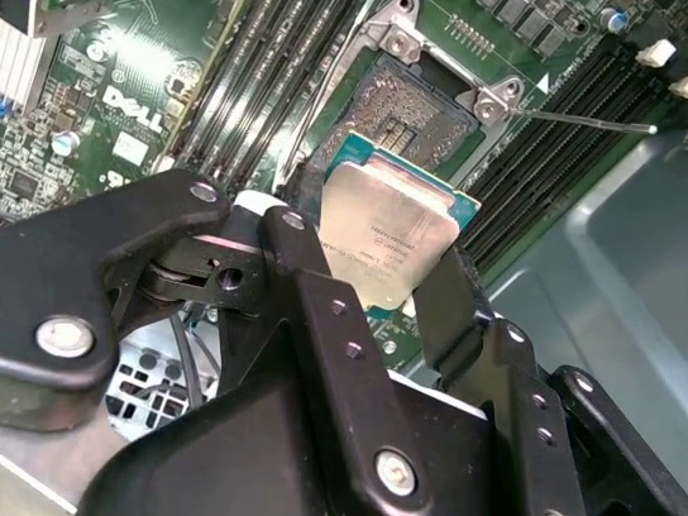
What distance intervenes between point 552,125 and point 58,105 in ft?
0.696

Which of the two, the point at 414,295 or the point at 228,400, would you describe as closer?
the point at 228,400

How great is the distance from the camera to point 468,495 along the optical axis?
0.239ft

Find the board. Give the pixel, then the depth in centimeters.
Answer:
(90,134), 22.1 centimeters

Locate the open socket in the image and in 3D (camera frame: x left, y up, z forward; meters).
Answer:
(406, 92), at (-0.026, 0.068, 0.208)

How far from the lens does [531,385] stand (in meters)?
0.098

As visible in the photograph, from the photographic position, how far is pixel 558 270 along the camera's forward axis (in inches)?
9.04

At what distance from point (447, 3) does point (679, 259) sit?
0.129 metres

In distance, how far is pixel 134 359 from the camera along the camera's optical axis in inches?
12.15

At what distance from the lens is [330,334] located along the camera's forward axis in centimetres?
7.9

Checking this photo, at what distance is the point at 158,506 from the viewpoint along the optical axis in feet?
0.167

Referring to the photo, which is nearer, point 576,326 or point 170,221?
point 170,221

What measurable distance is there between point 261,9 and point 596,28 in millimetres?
130

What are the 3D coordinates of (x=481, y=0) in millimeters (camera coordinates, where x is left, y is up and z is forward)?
(-51, 96, 188)

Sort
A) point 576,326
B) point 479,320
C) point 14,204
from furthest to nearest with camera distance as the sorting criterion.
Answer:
1. point 14,204
2. point 576,326
3. point 479,320

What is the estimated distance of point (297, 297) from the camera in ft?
0.281

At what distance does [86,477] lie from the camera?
58 millimetres

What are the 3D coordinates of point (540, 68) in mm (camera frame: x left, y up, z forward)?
(-80, 77, 205)

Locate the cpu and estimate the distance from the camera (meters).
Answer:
(390, 224), 0.145 meters

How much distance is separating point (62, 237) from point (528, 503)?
0.254 feet
